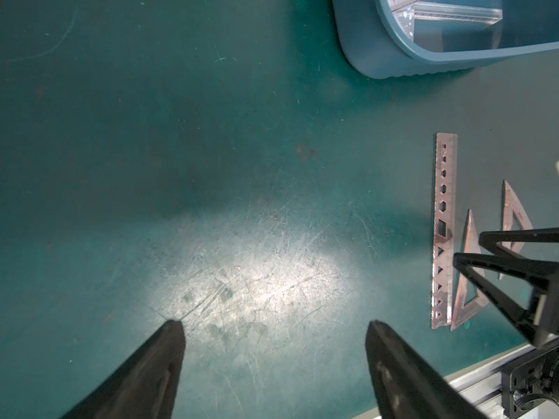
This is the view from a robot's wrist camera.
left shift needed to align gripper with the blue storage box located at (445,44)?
No
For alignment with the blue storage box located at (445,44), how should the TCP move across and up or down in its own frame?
The gripper should go 0.184 metres to the right and 0.118 metres up.
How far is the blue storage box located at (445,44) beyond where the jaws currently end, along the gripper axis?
Close to 0.237 metres.
